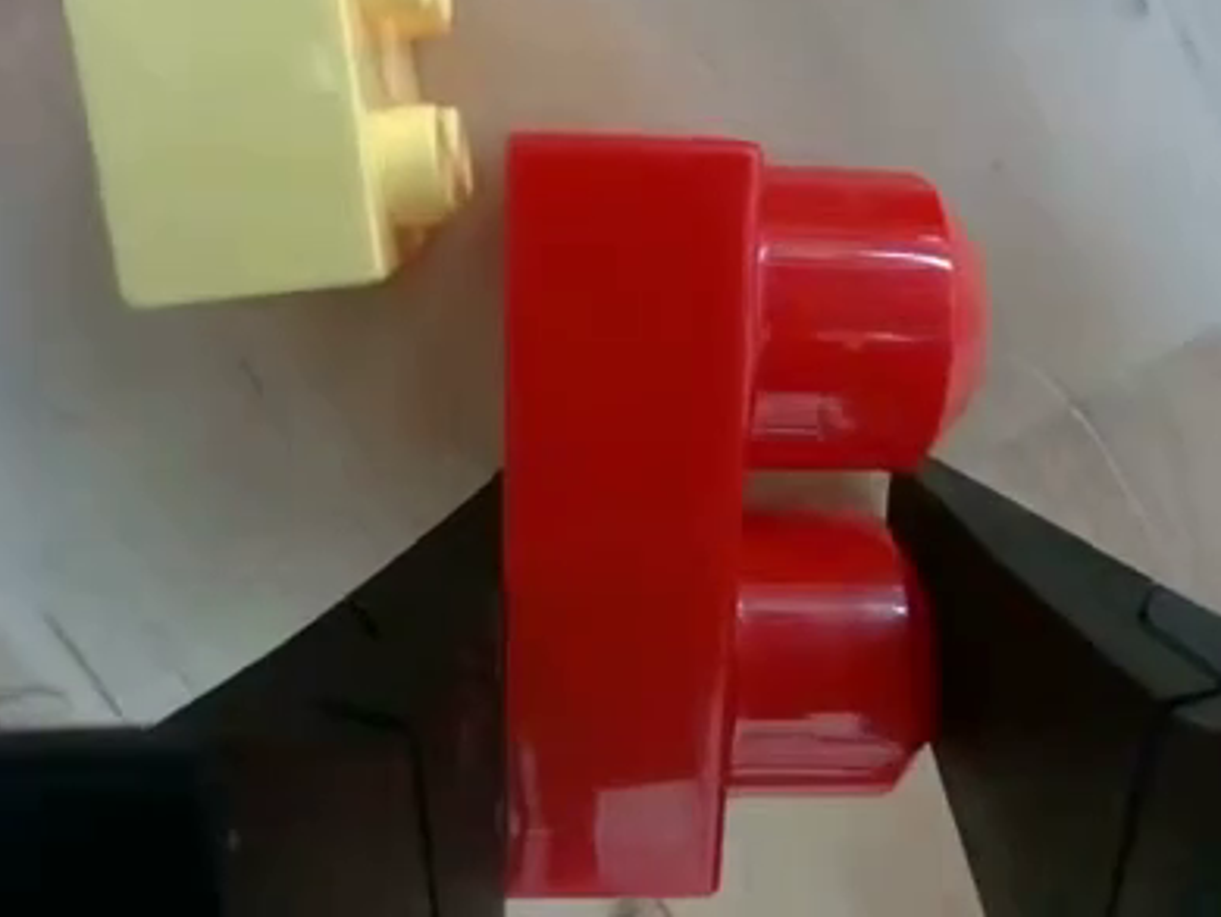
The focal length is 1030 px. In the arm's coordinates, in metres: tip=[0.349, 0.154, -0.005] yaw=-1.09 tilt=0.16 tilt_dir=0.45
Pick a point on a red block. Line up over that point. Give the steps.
Red block: at (674, 543)
Spot straight below the gripper: (735, 521)
Error right in the picture ≈ -0.007 m
Error up in the picture ≈ 0.010 m (as if seen from straight overhead; perspective puts the point's pixel below the landing spot)
Picture right, in the arm's axes = (cos(yaw), sin(yaw)) = (cos(-1.09), sin(-1.09)) = (0.462, -0.887)
Picture up, in the arm's axes = (-sin(yaw), cos(yaw)) = (0.887, 0.462)
Move = error right * picture right + error up * picture up = -0.007 * (0.462, -0.887) + 0.010 * (0.887, 0.462) = (0.006, 0.011) m
Target = tip + move = (0.349, 0.154) + (0.006, 0.011) = (0.355, 0.165) m
Length of the move = sqrt(0.006^2 + 0.011^2) = 0.013 m
Lined up before moving (within 0.02 m)? 0.013 < 0.02, so yes
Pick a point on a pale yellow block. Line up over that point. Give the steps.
Pale yellow block: at (252, 57)
Spot straight below the gripper: (735, 521)
Error right in the picture ≈ -0.038 m
Error up in the picture ≈ 0.044 m
Picture right, in the arm's axes = (cos(yaw), sin(yaw)) = (cos(-1.09), sin(-1.09)) = (0.462, -0.887)
Picture up, in the arm's axes = (-sin(yaw), cos(yaw)) = (0.887, 0.462)
Move = error right * picture right + error up * picture up = -0.038 * (0.462, -0.887) + 0.044 * (0.887, 0.462) = (0.021, 0.054) m
Target = tip + move = (0.349, 0.154) + (0.021, 0.054) = (0.370, 0.208) m
Length of the move = sqrt(0.021^2 + 0.054^2) = 0.058 m
Lined up before moving (within 0.02 m)? 0.058 >= 0.02, so no
